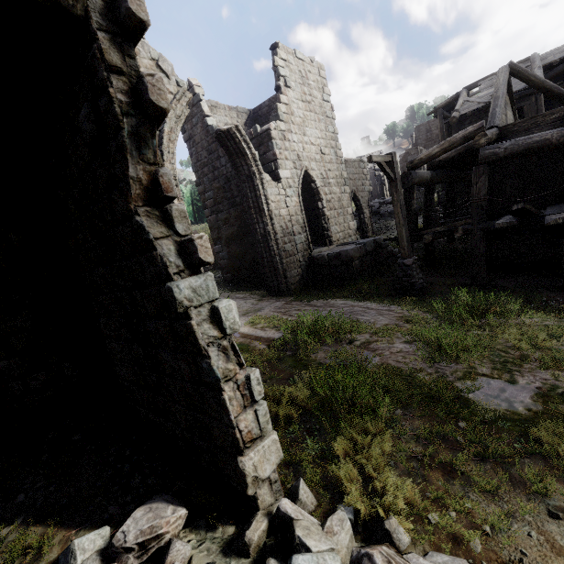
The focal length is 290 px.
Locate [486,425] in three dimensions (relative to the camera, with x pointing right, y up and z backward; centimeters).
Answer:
(274, -193, -390)

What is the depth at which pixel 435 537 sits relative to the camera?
294 centimetres

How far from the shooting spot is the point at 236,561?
9.63 ft

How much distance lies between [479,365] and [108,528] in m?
6.03

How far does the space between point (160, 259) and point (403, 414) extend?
14.0ft

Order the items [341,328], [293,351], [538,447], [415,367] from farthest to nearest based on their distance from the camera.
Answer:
[341,328]
[293,351]
[415,367]
[538,447]

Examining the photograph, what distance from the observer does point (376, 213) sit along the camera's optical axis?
26.4 m

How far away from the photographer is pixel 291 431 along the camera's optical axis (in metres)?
4.67

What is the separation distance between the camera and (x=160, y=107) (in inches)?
121

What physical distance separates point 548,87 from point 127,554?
20260 millimetres

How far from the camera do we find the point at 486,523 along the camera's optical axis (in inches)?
114

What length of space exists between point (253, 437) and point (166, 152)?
834 cm

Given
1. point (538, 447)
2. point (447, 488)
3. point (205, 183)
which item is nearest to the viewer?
point (447, 488)

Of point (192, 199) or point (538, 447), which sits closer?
point (538, 447)

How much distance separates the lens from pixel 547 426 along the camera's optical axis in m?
3.92

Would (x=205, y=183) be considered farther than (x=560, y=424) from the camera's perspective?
Yes

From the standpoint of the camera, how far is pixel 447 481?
3.48m

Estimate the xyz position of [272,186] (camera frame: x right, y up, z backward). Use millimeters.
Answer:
(-395, 4037, -12396)

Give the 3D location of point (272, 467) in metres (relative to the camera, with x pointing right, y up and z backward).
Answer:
(-0.11, -2.14, -3.41)

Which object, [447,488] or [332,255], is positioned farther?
[332,255]

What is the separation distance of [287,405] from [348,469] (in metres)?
1.81

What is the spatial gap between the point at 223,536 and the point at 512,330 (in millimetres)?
6531

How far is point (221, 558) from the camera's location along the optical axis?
2985 millimetres
